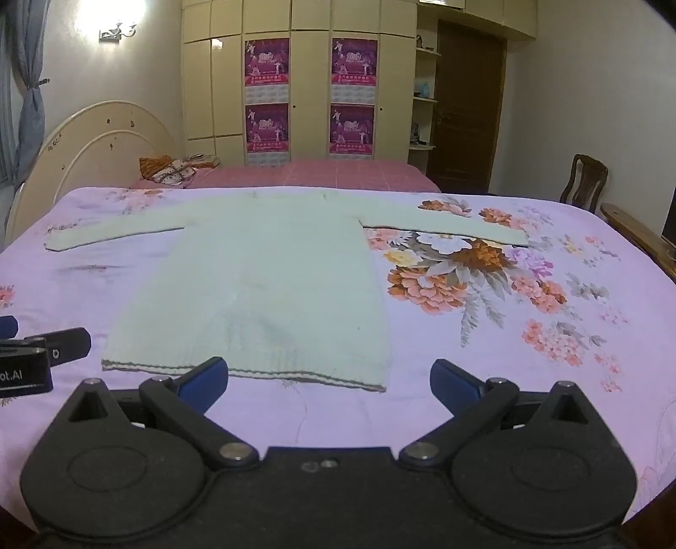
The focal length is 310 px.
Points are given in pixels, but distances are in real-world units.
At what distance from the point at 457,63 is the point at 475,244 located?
305.8 cm

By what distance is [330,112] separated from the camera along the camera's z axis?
2350mm

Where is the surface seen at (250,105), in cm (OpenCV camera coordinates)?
(-67.8, -153.5, 224.6)

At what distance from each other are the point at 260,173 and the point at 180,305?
1.817 meters

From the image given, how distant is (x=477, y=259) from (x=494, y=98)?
3281 mm

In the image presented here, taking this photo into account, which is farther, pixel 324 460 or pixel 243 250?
pixel 243 250

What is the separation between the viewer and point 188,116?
2.211 metres

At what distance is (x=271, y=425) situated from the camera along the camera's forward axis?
0.787ft

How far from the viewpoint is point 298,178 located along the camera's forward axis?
1711 millimetres

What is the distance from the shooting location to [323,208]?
0.632 meters

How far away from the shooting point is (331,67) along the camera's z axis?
2110mm

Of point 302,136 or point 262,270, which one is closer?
point 262,270

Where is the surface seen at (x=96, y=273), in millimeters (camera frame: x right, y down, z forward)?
(-403, -30, 433)

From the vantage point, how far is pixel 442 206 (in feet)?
2.222

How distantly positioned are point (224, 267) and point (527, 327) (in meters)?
0.421

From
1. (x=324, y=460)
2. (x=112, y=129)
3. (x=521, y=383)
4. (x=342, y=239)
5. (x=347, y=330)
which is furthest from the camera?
(x=112, y=129)

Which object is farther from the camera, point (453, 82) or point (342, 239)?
point (453, 82)

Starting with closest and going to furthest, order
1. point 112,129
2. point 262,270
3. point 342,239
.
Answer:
1. point 262,270
2. point 342,239
3. point 112,129

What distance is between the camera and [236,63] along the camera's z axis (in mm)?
2008

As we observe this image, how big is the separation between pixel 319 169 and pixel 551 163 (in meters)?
2.113

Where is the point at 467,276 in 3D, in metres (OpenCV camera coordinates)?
(0.195, -0.022, 0.433)

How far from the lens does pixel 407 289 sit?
409 mm

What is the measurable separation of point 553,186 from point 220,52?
3063 mm
